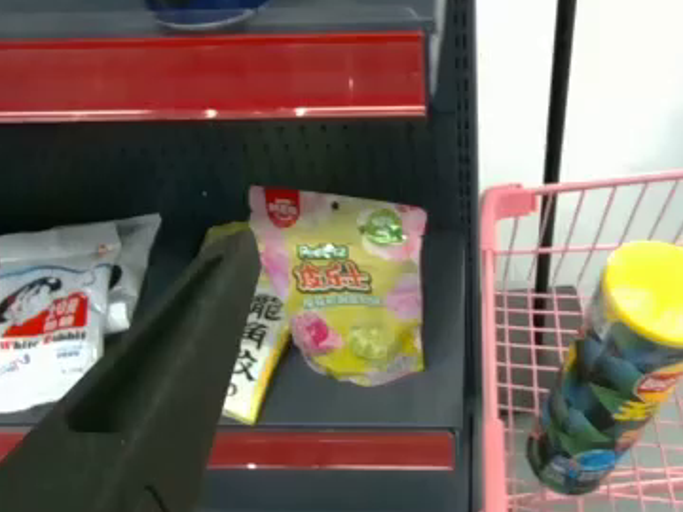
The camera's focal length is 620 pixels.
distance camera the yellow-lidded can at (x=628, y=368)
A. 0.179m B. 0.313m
B
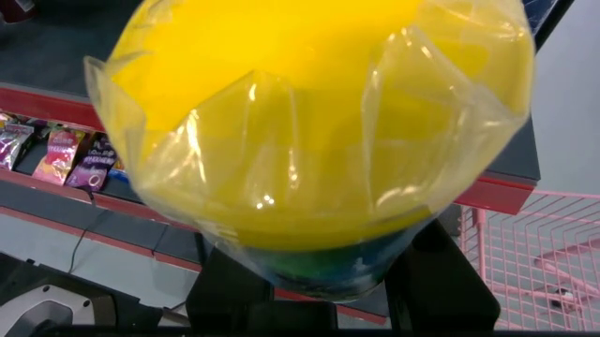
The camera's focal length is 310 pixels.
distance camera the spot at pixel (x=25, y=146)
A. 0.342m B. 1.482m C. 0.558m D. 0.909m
D
